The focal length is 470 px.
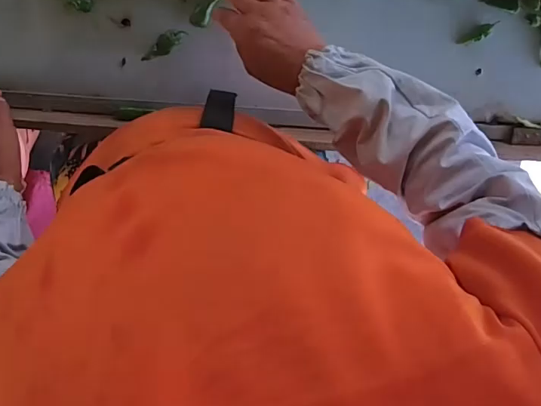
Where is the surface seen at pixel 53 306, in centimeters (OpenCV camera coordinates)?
(-11.1, 5.8, 22.2)

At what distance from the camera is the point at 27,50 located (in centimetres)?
50.6

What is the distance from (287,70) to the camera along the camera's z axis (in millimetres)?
448

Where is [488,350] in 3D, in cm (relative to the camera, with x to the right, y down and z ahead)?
(9.7, 6.8, 18.1)

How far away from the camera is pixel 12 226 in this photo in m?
0.432

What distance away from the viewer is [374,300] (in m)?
0.203

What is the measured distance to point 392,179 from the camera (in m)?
0.406

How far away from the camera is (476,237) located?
11.35 inches

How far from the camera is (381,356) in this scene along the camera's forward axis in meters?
0.183

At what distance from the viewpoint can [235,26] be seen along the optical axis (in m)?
0.459

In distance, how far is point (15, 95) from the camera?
546mm
